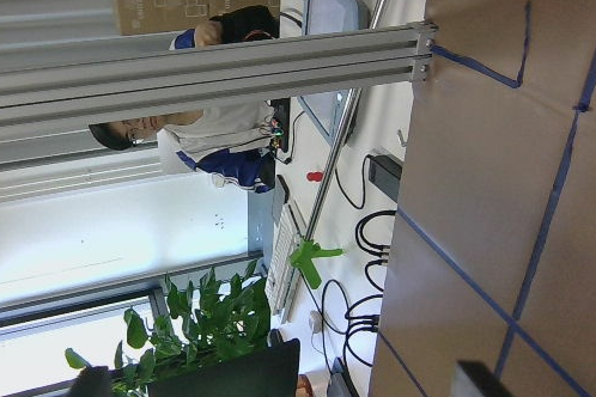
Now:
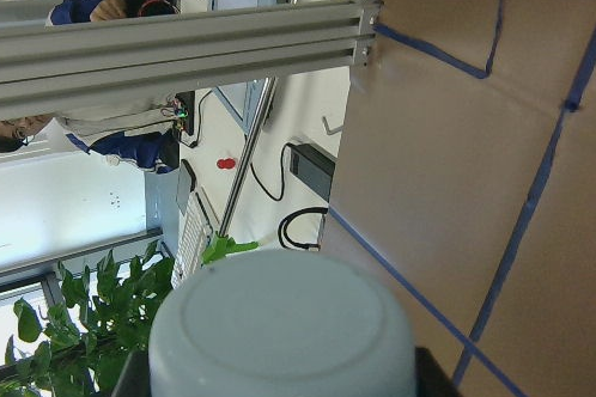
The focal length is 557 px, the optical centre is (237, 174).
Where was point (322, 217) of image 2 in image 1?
[394, 218]
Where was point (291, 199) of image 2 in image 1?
[370, 206]
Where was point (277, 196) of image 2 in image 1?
[358, 205]
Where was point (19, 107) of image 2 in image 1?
[144, 108]
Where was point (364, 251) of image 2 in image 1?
[427, 246]
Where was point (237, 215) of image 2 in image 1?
[323, 222]
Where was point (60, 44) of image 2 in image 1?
[175, 62]
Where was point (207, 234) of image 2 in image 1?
[297, 243]
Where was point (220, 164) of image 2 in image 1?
[310, 177]
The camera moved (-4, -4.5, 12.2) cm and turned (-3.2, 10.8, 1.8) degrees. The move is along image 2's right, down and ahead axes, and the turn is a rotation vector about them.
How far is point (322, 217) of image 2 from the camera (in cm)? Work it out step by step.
Match in image 1: (394, 218)
Lens distortion: small
Corrected for the turn = (394, 218) rotated by (3.2, -10.8, -1.8) degrees = (286, 183)
Shift in x = 286 - 322 = -36 px
Pixels from centre = 286 - 237 = 49 px
Depth = (focal length × move right - pixels from centre × move ahead) / shift = (557 × (-4) - 49 × 12.2) / (-36) = (-2228 - 597.8) / (-36) = -2825.8 / (-36) = 78.5 cm
